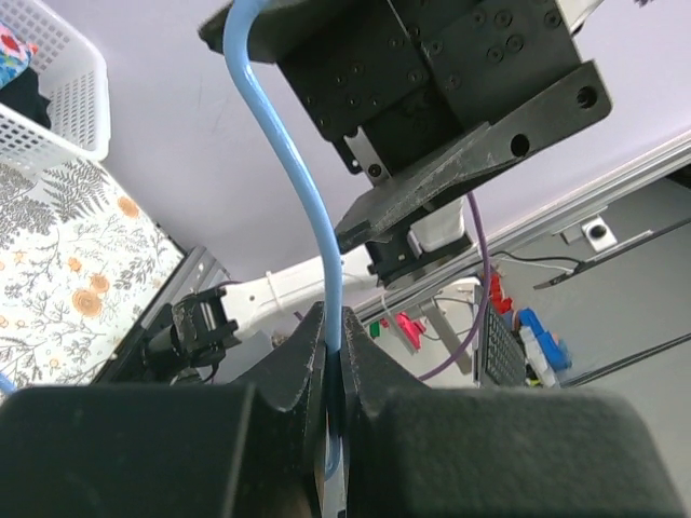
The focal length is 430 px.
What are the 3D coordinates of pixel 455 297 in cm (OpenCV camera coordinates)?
(25.1, 7.3, 90.0)

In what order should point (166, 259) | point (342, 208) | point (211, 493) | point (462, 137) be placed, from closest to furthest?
point (211, 493) → point (462, 137) → point (166, 259) → point (342, 208)

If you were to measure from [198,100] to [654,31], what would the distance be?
0.709 metres

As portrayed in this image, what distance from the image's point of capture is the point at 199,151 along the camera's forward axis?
730mm

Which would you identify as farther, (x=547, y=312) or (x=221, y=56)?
(x=547, y=312)

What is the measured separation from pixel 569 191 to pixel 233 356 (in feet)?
2.178

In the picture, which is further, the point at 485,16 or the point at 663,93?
the point at 663,93

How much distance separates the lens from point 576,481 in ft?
0.096

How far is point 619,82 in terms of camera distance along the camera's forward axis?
0.656m

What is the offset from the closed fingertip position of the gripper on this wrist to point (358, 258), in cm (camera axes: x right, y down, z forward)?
(2.9, -2.4, 38.6)

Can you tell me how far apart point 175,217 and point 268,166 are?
207mm

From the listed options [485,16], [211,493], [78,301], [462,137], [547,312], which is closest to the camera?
[211,493]

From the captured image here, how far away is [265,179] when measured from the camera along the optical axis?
0.756 m

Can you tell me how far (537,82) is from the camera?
164 mm

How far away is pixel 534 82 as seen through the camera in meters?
0.164

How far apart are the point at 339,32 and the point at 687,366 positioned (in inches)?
125.55

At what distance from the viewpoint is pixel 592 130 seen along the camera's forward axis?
690 mm

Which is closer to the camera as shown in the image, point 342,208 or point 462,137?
point 462,137

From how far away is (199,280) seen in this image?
773 millimetres

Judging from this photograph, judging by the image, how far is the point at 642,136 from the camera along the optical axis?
696mm

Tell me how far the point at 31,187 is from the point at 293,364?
619 mm

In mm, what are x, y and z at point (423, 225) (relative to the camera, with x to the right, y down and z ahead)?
(98, -43, 481)

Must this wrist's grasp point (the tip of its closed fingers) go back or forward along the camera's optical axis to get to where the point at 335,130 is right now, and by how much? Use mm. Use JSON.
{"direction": "forward", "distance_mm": 30}

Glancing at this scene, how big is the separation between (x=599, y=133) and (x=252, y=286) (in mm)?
617

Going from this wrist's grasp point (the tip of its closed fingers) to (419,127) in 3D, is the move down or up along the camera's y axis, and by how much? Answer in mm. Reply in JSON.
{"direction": "up", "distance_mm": 77}

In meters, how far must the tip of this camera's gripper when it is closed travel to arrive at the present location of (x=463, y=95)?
0.102

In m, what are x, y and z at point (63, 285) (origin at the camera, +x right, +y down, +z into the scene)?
(-0.340, 0.028, 0.520)
